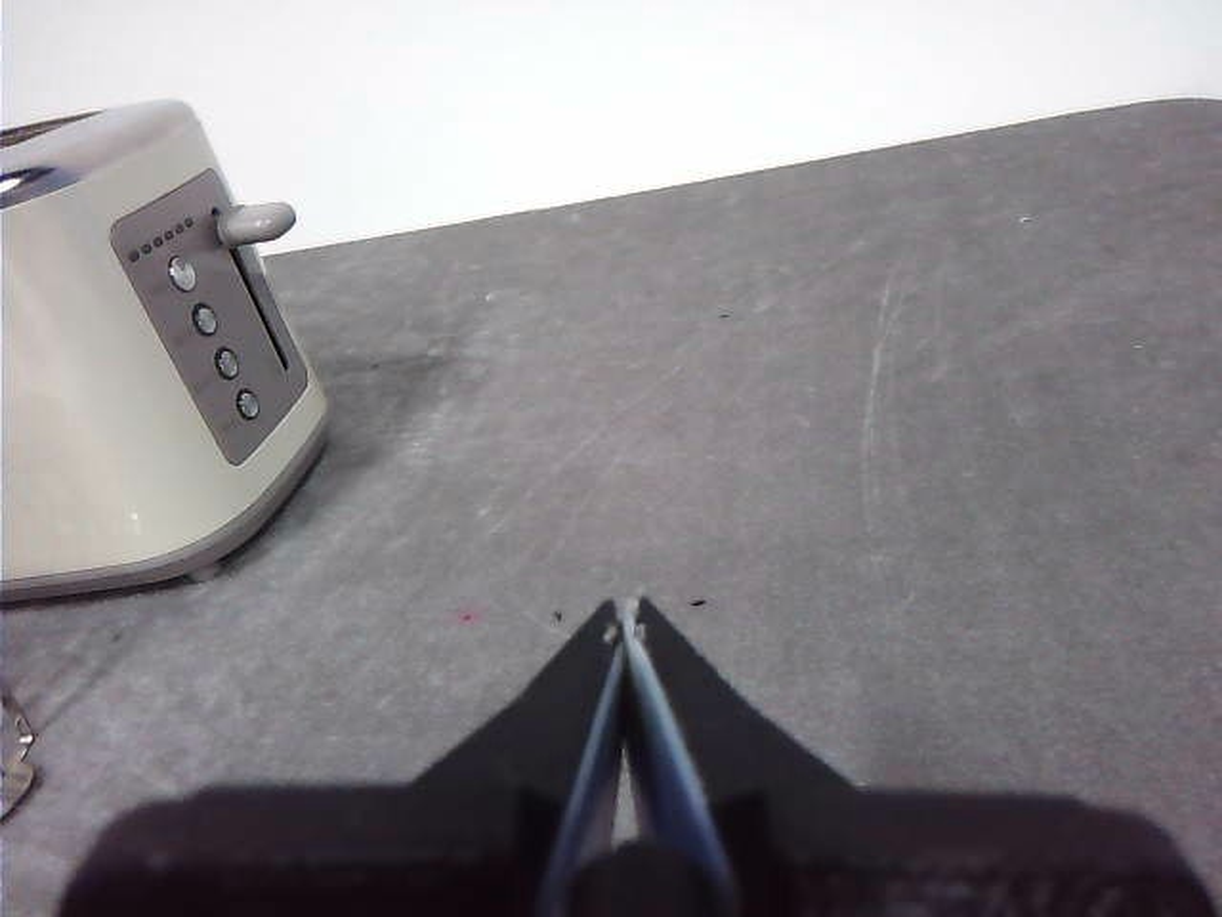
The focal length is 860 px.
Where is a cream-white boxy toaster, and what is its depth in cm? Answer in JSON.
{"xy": [163, 419], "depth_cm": 34.3}
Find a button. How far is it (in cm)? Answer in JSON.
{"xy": [180, 268], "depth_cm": 34.9}
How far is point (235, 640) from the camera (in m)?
0.343
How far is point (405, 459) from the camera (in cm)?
43.9
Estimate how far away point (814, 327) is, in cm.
46.8
